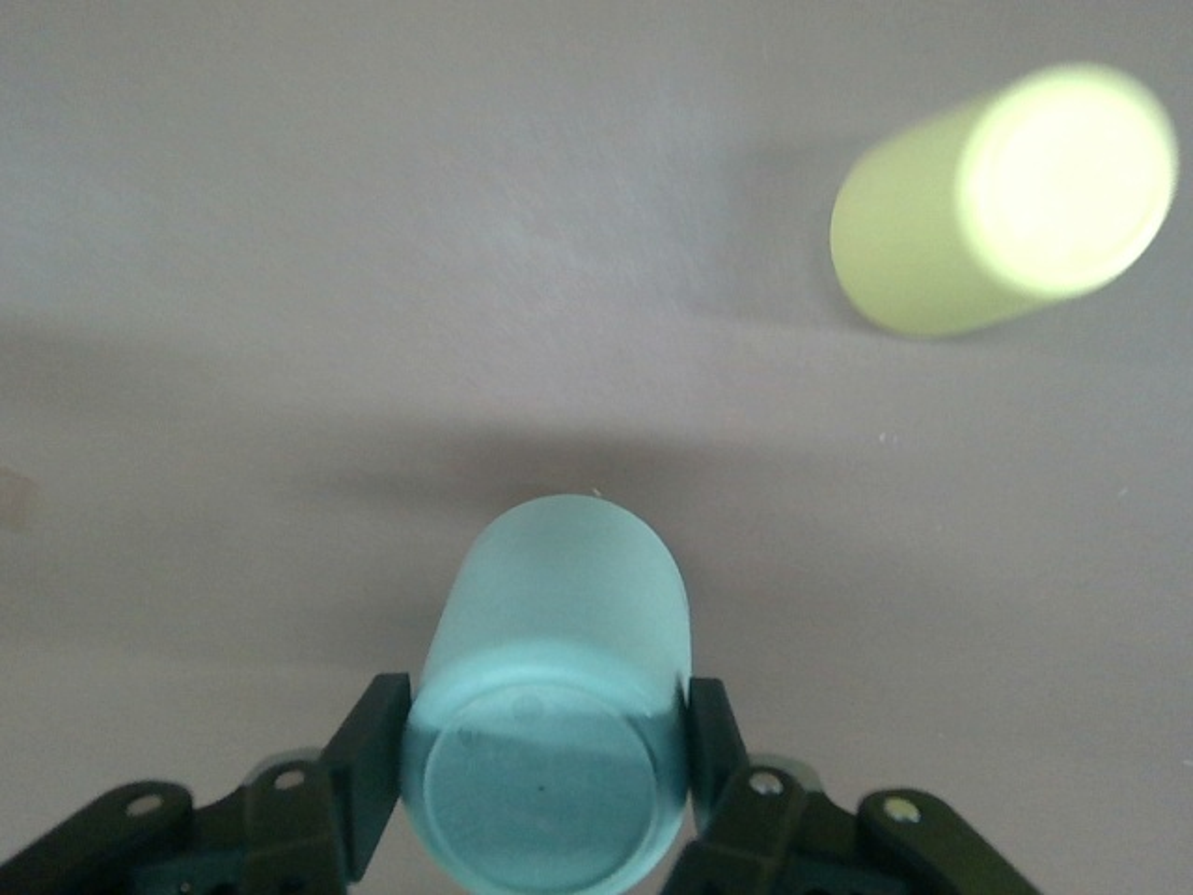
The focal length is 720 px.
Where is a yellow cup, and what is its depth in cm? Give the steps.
Position in the image: (1013, 204)
Edges: (962, 105), (1051, 304)
Size in pixels = √((1051 - 962)² + (304 - 105)²) = 218 px
True size ≈ 6.0 cm
Distance from the camera = focal length · true size / size in pixels = 720 · 6.0 / 218 = 19.8 cm
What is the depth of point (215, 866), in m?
0.10
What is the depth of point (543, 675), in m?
0.13
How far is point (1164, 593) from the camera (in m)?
0.28
